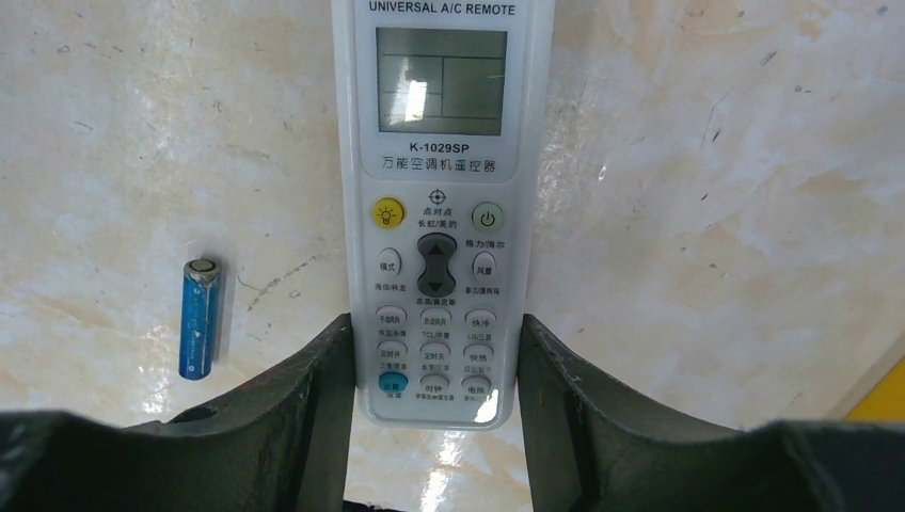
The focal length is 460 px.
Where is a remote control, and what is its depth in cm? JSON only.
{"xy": [441, 61], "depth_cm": 10.3}
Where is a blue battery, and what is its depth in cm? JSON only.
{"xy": [202, 271], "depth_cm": 14.4}
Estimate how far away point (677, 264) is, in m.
0.152
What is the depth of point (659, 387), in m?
0.173
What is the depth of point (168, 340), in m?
0.162
